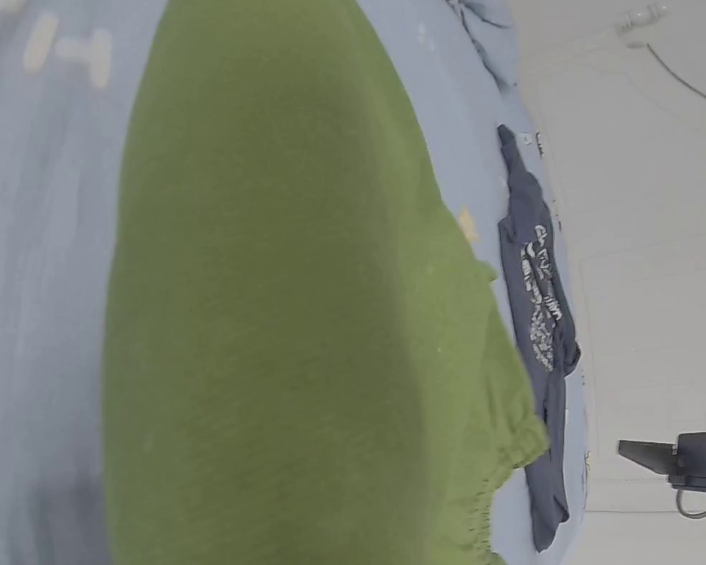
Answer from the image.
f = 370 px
Estimate how far from the lens point column 562, row 428 is. In mm, please. Just the number. -> 538
How far away does point column 545, row 272 sit from the point where this was shot? In mm, please. Just the number. -> 611
What is the depth value of point column 46, row 302? In mm, please. Just the number. -> 81
